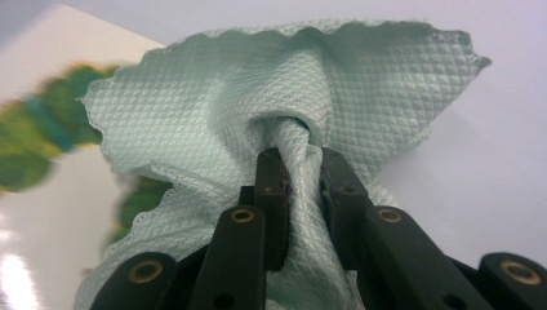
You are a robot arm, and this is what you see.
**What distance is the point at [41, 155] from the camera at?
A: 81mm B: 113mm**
B

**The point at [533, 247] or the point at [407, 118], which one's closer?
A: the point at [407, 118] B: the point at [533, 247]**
A

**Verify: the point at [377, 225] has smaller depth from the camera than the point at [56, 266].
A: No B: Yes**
B

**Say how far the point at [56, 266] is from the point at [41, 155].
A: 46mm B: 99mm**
A

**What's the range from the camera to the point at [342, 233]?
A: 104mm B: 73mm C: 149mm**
B

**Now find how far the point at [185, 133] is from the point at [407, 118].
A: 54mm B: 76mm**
B

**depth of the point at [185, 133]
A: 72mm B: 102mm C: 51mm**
B

